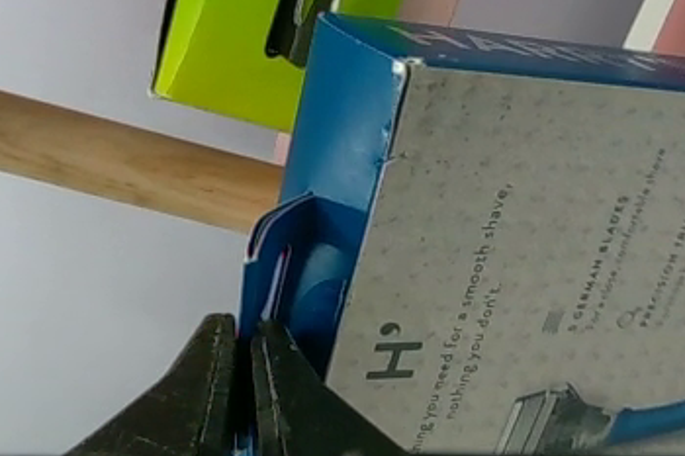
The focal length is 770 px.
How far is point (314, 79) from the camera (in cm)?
14.7
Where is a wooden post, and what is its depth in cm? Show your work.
Location: (75, 149)
Edge pixels: (72, 188), (90, 116)
Apparent size = √((90 − 72)² + (188 − 116)²) = 74 px
Physical size ≈ 2.8 cm
Depth = focal length × physical size ÷ apparent size = 770 × 2.8 ÷ 74 = 29.1 cm
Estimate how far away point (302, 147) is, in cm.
15.1
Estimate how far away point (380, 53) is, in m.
0.123
